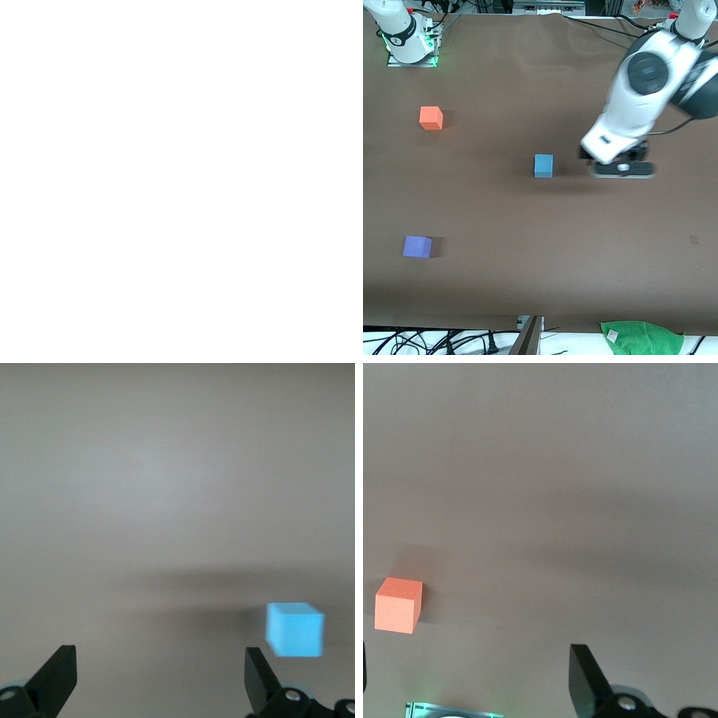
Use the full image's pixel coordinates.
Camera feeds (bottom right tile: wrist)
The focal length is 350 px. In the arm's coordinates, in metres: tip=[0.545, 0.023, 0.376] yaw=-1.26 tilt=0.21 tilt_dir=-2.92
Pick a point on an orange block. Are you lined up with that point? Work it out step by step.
Orange block: at (398, 605)
Going straight down, the gripper lands at: (488, 482)
Gap right in the picture ≈ -0.139 m
Gap up in the picture ≈ -0.177 m
Picture right, in the arm's axes = (cos(yaw), sin(yaw)) = (cos(-1.26), sin(-1.26)) = (0.306, -0.952)
Picture up, in the arm's axes = (-sin(yaw), cos(yaw)) = (0.952, 0.306)
Move = gap right × picture right + gap up × picture up = -0.139 × (0.306, -0.952) + (-0.177) × (0.952, 0.306) = (-0.211, 0.078) m
Goal = tip + move = (0.545, 0.023) + (-0.211, 0.078) = (0.334, 0.101) m
Distance to move = √((-0.211)² + 0.078²) = 0.225 m
Lined up (within 0.02 m)? 0.225 ≥ 0.02, so no
